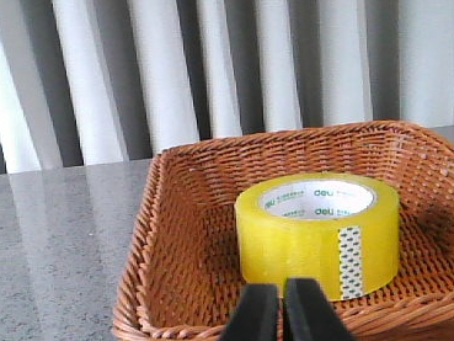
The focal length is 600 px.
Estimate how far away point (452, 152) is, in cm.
46.8
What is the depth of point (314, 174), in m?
0.457
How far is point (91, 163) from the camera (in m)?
0.780
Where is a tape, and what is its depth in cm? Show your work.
Pixel: (327, 227)
Edge pixels: (238, 236), (398, 236)
Apparent span = 398 - 238 = 160 px
True span ≈ 10.3 cm
Distance = focal length × true span / apparent span = 600 × 10.3 / 160 = 38.6 cm
